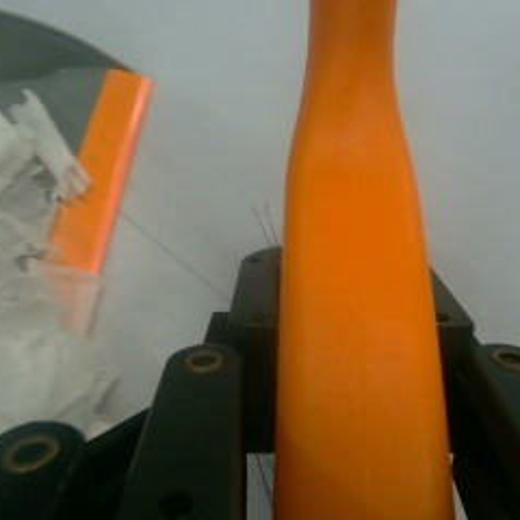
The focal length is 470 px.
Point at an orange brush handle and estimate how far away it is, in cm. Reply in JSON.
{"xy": [362, 469], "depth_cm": 6.3}
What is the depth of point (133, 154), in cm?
17.4
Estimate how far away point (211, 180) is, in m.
0.17
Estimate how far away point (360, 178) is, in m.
0.08
